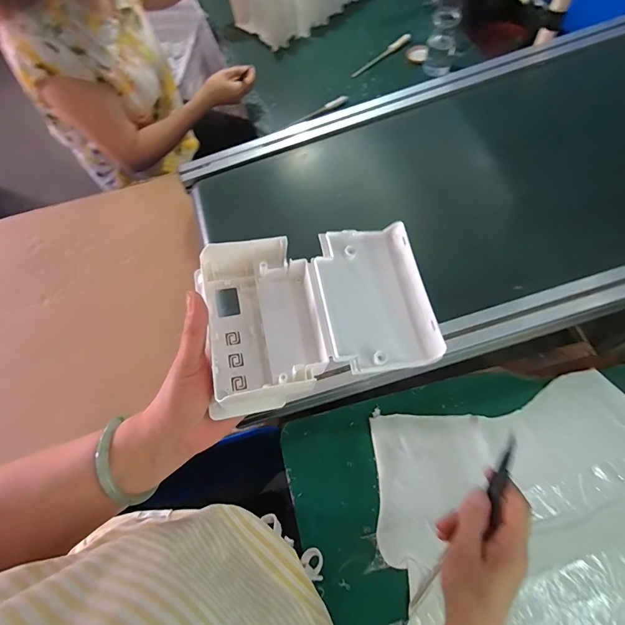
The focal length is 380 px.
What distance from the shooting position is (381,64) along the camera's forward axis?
96.2 centimetres

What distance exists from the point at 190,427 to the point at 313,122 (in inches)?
23.37

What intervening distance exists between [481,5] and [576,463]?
1773 millimetres

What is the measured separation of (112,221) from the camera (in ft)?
2.544

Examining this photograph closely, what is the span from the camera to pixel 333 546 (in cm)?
55.1

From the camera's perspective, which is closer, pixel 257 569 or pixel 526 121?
pixel 257 569

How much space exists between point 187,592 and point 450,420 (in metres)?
0.463

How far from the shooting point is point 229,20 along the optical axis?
107.3 cm

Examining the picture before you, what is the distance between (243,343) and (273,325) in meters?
0.033

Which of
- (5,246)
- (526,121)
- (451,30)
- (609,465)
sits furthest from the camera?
(451,30)

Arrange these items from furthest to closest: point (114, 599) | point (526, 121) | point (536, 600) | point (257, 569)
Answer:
1. point (526, 121)
2. point (536, 600)
3. point (257, 569)
4. point (114, 599)

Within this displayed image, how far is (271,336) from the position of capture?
1.110 ft

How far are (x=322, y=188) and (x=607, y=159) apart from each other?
468 millimetres

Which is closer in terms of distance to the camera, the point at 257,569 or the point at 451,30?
the point at 257,569

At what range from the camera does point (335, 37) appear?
1.029 m

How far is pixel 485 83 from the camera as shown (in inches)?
26.69

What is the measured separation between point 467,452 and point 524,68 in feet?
2.199

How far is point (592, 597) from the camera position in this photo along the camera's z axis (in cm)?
50.7

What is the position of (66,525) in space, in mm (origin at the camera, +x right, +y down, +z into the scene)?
(-202, 175, 313)

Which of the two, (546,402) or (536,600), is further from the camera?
(546,402)

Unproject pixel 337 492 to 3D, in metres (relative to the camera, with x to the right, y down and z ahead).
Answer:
(0.038, 0.272, 0.577)

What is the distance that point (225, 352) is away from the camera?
1.126ft

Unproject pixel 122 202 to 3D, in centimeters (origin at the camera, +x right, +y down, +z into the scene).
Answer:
(-39.5, -22.9, 79.2)
